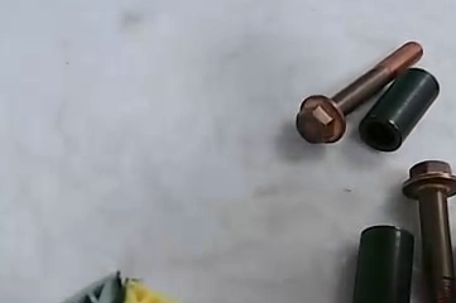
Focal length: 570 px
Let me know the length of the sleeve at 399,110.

About 38 mm.

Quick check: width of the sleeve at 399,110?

It's about 18 mm across.

